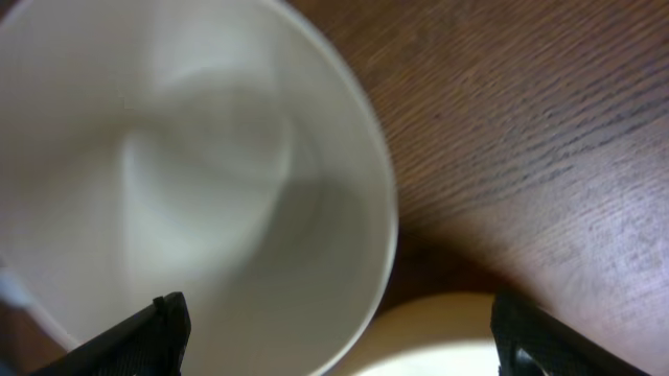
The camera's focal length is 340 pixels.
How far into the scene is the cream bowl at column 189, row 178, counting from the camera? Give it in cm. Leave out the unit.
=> 19.3
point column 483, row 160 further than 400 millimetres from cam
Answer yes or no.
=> No.
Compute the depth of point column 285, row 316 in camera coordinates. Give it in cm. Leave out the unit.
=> 16.6
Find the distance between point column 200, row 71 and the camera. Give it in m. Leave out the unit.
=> 0.183
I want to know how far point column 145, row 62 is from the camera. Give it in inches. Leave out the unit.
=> 7.1
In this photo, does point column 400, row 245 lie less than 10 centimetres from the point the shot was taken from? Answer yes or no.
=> No.
